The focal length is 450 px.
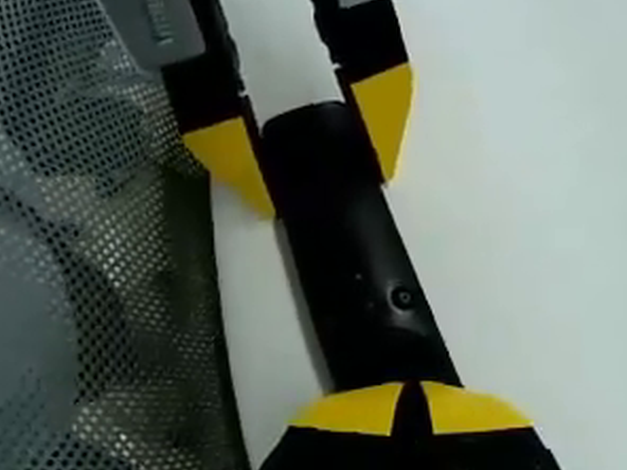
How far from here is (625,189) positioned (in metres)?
0.151

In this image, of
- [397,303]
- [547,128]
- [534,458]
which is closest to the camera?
[534,458]

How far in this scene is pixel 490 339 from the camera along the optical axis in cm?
14.3

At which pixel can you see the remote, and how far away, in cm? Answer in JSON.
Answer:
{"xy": [352, 246], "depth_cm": 15.0}

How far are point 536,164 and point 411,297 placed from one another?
3.13 inches

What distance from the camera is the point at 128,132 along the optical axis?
0.182 m

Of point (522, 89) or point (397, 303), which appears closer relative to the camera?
point (397, 303)

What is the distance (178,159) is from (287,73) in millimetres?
65

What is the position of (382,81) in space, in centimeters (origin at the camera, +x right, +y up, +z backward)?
(2.1, 4.8, -13.3)

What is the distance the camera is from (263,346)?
0.517 feet

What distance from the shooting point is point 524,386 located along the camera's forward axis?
0.442ft

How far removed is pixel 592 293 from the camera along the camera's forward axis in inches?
5.52

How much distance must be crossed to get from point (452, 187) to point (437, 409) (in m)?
0.099

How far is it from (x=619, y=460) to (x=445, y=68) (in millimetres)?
182

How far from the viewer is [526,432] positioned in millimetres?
75

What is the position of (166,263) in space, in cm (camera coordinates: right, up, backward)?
(-6.0, -1.2, -17.4)

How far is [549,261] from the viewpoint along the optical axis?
14.8 cm

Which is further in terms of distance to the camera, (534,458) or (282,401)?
(282,401)
